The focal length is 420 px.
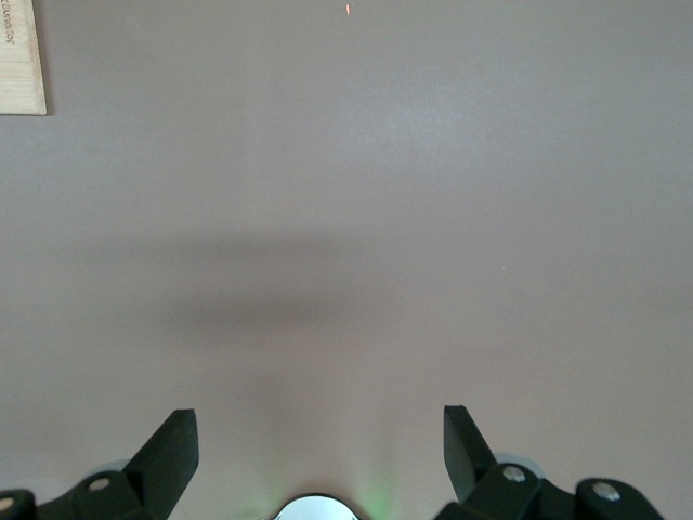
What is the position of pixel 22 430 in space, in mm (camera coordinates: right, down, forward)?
(-536, 277, 680)

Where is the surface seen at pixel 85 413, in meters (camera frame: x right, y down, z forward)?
(-0.428, 0.246, 0.672)

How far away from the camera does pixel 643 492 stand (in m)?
0.68

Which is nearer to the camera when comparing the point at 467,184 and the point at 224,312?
the point at 467,184

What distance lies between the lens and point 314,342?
2.102ft

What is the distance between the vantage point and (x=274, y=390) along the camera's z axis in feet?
2.16

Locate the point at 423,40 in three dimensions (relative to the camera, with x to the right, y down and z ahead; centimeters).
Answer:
(9.9, -29.2, 55.1)

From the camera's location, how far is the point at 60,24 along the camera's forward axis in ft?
1.82

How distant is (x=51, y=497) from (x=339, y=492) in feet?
1.61

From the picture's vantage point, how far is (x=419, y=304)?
0.62 meters

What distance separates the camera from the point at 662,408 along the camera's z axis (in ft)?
2.14

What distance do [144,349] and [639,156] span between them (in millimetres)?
777

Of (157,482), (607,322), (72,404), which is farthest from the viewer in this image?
(72,404)

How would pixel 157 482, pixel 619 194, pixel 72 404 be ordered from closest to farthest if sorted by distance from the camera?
pixel 157 482, pixel 619 194, pixel 72 404

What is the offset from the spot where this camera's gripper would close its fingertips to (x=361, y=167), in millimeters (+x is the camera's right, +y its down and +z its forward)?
(27, -191, 422)

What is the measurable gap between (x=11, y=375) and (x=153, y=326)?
25.1cm

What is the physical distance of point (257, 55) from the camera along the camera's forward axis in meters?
0.56

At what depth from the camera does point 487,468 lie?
11.2cm

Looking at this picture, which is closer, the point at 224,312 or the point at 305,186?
the point at 305,186

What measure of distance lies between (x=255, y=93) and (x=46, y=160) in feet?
1.04

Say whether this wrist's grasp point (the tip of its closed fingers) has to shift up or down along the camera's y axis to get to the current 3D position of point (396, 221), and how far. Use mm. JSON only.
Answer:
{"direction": "up", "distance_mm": 117}

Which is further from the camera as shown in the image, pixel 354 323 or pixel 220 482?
pixel 220 482

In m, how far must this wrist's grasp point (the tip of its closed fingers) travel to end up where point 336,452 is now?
0.57

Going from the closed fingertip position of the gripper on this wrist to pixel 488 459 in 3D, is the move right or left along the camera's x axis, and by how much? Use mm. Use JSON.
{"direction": "right", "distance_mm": 49}

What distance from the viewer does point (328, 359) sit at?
0.65 metres

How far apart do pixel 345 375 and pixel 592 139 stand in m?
0.49

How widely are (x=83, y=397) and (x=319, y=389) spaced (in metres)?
0.38
